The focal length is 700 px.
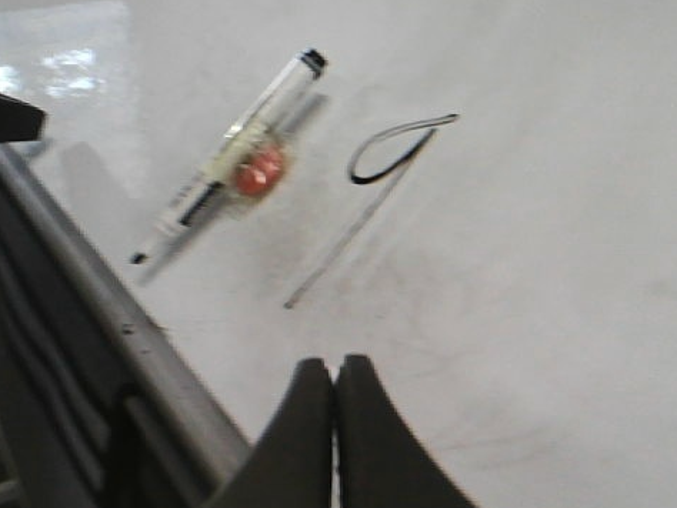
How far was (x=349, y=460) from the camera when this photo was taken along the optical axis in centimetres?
8.3

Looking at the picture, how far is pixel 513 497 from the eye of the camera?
0.742ft

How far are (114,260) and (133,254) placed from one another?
0.014m

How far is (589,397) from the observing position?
228mm

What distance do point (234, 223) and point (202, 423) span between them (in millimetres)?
106

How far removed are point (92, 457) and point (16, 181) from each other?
0.219 m

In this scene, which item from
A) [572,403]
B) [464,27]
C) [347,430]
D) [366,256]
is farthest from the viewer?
[464,27]

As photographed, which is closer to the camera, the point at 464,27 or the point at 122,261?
the point at 464,27

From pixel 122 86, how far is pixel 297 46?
0.166 meters

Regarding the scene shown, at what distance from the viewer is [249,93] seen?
1.336 feet

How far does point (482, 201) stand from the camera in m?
0.283

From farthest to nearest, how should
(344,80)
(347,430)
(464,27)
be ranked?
(344,80) → (464,27) → (347,430)

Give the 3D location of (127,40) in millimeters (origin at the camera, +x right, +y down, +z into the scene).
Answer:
(-161, -163, 528)

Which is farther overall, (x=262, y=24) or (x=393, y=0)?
(x=262, y=24)

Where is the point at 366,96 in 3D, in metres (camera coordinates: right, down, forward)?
(0.014, -0.080, 0.350)

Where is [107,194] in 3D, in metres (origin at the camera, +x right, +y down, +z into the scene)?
(-0.145, -0.037, 0.440)

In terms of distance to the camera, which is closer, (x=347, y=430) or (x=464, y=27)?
(x=347, y=430)

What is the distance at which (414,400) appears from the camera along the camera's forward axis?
0.259m

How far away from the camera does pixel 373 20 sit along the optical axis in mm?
375

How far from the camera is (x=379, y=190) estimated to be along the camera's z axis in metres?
0.315

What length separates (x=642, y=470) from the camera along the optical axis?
0.692 feet

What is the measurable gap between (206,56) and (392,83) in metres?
0.164

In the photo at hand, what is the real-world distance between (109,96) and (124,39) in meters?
0.059
